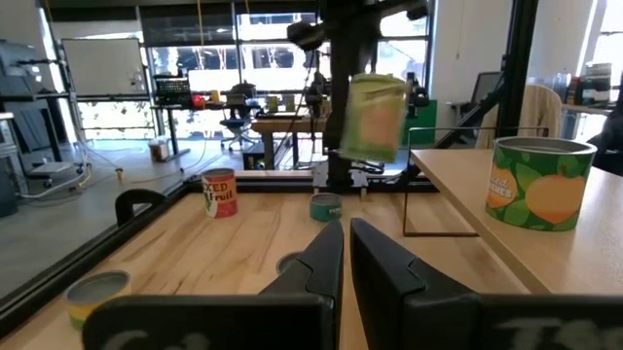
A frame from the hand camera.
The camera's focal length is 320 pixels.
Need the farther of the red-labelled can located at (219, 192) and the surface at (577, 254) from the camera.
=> red-labelled can located at (219, 192)
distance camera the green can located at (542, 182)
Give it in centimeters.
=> 21.9
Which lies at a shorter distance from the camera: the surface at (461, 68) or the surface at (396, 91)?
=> surface at (396, 91)
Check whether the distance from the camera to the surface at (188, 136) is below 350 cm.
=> no
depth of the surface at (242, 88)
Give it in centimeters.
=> 378.8
